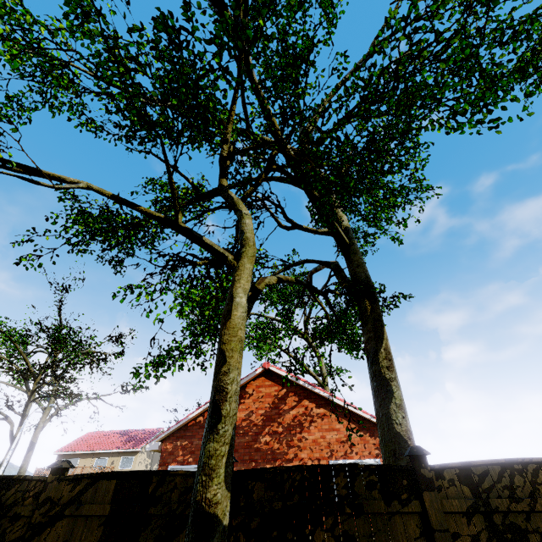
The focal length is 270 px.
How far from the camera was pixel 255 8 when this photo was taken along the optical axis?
3.55 metres

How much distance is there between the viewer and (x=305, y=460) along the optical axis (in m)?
11.2

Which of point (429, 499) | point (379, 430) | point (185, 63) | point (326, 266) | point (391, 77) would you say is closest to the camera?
point (429, 499)

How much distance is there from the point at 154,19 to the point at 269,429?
44.6 ft

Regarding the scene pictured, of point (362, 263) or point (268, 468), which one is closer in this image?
point (268, 468)

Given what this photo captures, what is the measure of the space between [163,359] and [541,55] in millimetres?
12001

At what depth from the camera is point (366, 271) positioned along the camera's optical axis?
9.97m

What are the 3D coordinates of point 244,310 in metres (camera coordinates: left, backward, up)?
(0.43, -4.40, -0.64)

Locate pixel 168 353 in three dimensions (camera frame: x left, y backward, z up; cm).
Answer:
(253, -668, -203)

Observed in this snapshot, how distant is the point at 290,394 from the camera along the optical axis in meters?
12.9

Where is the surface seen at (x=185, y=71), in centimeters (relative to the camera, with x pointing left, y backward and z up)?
(233, -743, 547)

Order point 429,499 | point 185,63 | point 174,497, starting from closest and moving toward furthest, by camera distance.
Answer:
point 429,499 → point 174,497 → point 185,63

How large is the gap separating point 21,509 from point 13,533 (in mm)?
304

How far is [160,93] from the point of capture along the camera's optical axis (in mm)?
4445

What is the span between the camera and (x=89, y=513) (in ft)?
14.3

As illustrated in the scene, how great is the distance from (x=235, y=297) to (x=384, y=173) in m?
4.81

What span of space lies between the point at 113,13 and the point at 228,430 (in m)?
13.9

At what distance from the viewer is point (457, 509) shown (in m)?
3.65

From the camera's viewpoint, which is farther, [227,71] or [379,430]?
[379,430]

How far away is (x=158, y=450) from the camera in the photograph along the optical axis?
12.6m

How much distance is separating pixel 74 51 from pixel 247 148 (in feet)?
28.2

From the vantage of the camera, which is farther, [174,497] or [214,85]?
[174,497]

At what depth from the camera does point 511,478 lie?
3.77 meters
